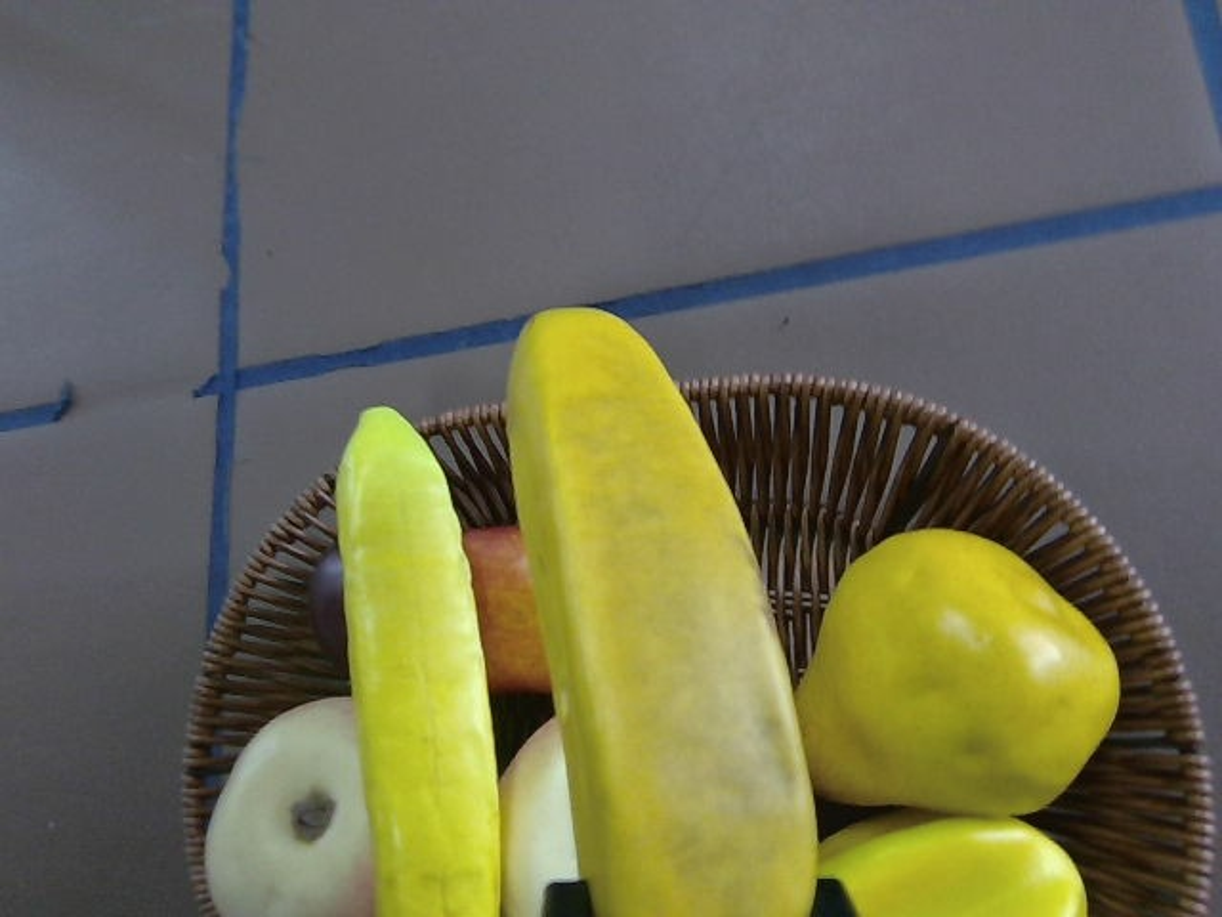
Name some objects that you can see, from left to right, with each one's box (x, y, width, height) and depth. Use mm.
1. brown wicker basket: [181, 374, 1033, 543], 294 mm
2. red apple: [204, 697, 170, 220], 249 mm
3. dark purple plum: [307, 546, 42, 132], 294 mm
4. yellow bitter melon: [336, 407, 164, 510], 229 mm
5. yellow bitter melon: [508, 308, 309, 609], 127 mm

